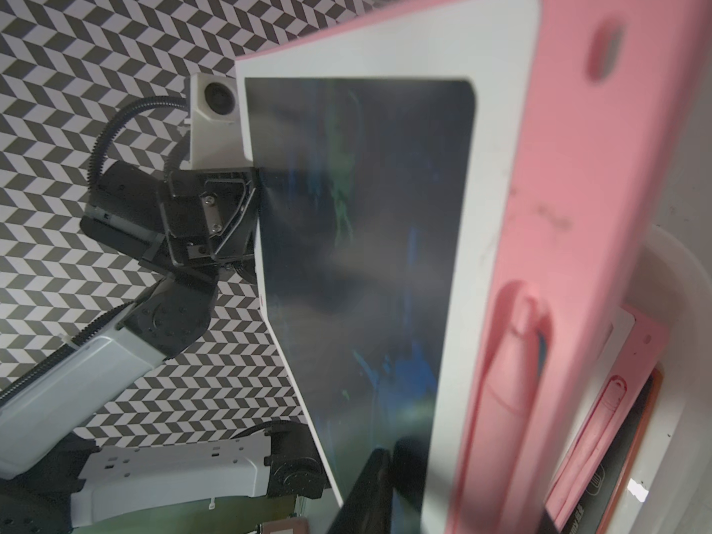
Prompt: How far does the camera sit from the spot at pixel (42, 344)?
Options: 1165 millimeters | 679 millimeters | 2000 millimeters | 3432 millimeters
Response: 679 millimeters

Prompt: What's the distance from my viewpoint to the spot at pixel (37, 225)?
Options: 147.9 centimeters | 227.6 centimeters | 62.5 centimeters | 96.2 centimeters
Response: 62.5 centimeters

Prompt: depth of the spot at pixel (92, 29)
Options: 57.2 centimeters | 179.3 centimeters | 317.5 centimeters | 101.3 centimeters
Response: 57.2 centimeters

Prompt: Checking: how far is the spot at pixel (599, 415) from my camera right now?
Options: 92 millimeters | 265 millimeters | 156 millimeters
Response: 156 millimeters

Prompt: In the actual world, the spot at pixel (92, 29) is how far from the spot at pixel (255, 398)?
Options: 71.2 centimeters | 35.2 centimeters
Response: 71.2 centimeters

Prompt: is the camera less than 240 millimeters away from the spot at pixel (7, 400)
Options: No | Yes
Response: No

